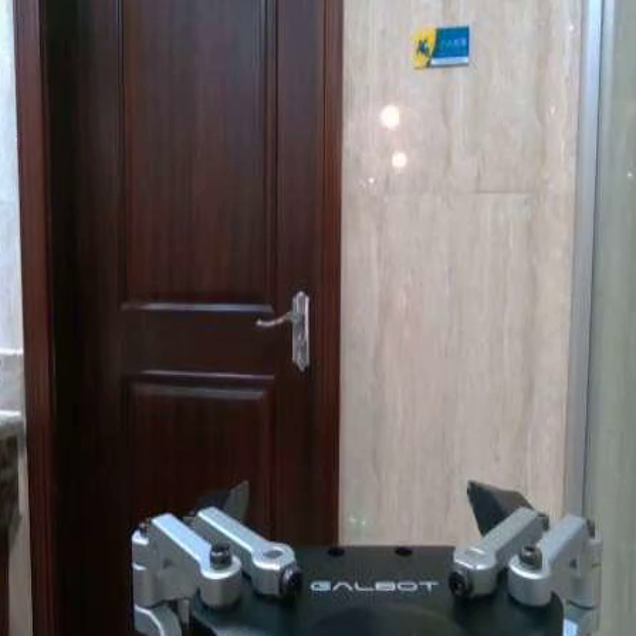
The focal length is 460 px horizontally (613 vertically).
Input: I'm curious how long the blue-yellow sticker is.
Output: 12cm
